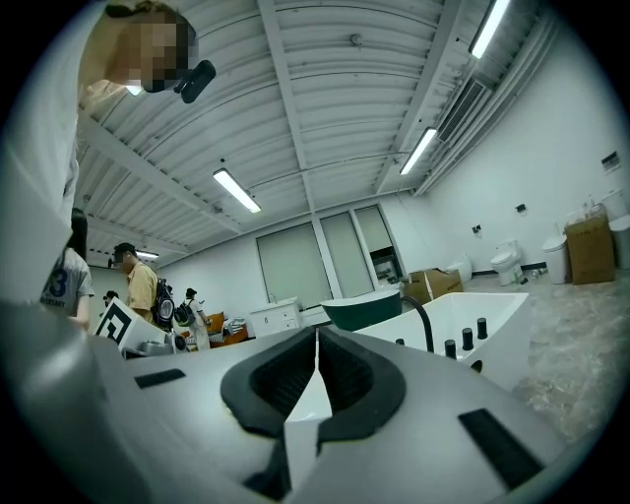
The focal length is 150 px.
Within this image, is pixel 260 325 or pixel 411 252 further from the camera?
pixel 411 252

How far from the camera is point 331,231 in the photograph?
371.7 centimetres

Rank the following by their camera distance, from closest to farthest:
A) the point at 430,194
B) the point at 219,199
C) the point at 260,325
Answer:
1. the point at 219,199
2. the point at 260,325
3. the point at 430,194

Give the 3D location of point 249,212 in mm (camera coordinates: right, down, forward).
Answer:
(-1513, -891, 3131)

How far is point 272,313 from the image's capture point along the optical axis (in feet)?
9.244

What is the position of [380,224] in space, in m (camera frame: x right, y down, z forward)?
(1.707, -0.708, 3.737)

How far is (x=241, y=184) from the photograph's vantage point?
224.6 cm

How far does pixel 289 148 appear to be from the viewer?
1.856 metres

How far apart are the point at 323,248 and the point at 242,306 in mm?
2515

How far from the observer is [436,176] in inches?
105.26

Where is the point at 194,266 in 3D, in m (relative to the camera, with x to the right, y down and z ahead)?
(-3.629, 0.442, 3.674)

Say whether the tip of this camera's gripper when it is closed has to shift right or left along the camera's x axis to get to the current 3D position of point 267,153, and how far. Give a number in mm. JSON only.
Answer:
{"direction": "left", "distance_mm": 689}

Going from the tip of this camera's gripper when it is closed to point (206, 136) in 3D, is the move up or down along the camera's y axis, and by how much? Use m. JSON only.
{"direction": "up", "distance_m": 1.404}

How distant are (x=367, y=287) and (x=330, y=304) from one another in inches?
62.17

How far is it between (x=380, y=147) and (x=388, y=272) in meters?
2.924

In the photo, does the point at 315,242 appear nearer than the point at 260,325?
No

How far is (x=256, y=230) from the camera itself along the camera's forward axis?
3.786 metres

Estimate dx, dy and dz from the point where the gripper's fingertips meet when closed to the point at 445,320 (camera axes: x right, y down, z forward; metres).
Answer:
(1.077, 0.520, 0.826)

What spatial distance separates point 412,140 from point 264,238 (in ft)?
13.044

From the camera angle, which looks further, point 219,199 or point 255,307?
point 255,307

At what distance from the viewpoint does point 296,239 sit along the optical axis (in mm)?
3742

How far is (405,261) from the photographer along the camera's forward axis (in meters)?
3.310

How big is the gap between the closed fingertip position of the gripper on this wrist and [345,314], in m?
2.087

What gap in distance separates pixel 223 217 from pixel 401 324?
346.4 centimetres

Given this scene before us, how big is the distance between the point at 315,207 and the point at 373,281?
88.83 inches

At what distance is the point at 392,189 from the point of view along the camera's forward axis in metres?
3.494

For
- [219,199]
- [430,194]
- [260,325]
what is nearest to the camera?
[219,199]
